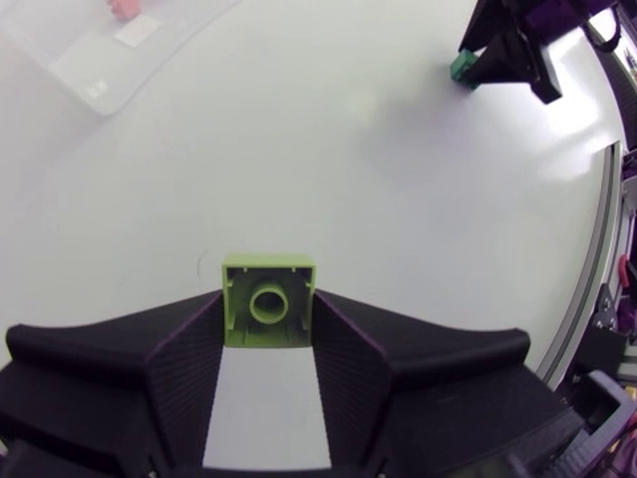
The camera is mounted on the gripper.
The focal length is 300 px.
**nearer the camera? the light green brick located at (270, 299) or the container located at (108, 53)
Tell me briefly.**
The light green brick is closer.

**How far is the spot at pixel (381, 214) from where the picture was taken? A rough figure will do. Tell me briefly.**
It's roughly 22 cm from the lens.

**Work out how far the container located at (108, 53) is from the light green brick located at (270, 299). A rough figure will do. Tell me briefly.**
28 cm or so.

**From the camera's point of view, how much farther is the spot at pixel (523, 251) than the spot at pixel (254, 372)? A rough figure will do. Tell me briefly.**
5 cm, approximately.

**Estimate the distance from the camera to the spot at pixel (396, 258). A rough figure will do. Tell me briefly.**
It's about 22 cm away.

**depth from camera for the spot at pixel (467, 19)
A rough figure will do. Tell me briefly.**
Estimated at 28 cm.

**From where the camera is, is the spot at pixel (369, 441) the more distant one compared to the spot at pixel (65, 238)?**
no

